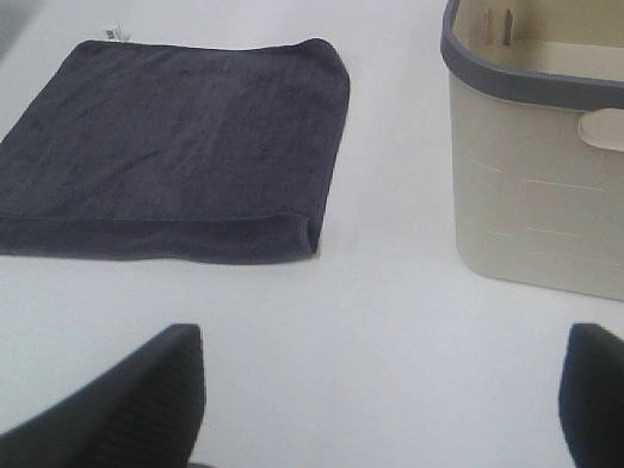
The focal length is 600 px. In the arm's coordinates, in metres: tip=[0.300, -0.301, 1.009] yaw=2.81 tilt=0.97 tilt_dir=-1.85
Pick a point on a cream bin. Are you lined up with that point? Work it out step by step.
Cream bin: at (597, 209)
Going straight down, the gripper lands: below the image
Offset right in the image: about 0.120 m
Offset up in the image: about 0.160 m
Image right, in the arm's axes = (cos(yaw), sin(yaw)) = (cos(2.81), sin(2.81)) = (-0.946, 0.326)
Image up, in the arm's axes = (-sin(yaw), cos(yaw)) = (-0.326, -0.946)
Move = offset right * image right + offset up * image up = 0.120 * (-0.946, 0.326) + 0.160 * (-0.326, -0.946) = (-0.166, -0.112) m
New position = tip + move = (0.300, -0.301) + (-0.166, -0.112) = (0.134, -0.413) m
Length of the move = sqrt((-0.166)^2 + (-0.112)^2) = 0.200 m
Lined up (within 0.02 m)? 0.200 >= 0.02, so no
